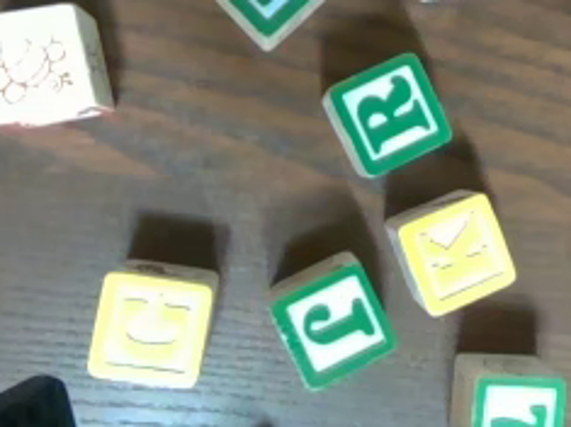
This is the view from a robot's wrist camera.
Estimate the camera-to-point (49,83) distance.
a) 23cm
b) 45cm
a
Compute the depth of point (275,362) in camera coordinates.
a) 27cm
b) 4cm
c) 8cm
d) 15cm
a
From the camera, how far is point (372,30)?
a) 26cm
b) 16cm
a
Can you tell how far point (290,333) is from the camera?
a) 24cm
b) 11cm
a
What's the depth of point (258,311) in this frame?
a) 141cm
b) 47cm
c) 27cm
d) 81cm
c
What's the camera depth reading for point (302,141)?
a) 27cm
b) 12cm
a
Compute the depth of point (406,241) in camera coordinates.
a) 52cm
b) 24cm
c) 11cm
b
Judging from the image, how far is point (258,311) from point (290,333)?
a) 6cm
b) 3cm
b
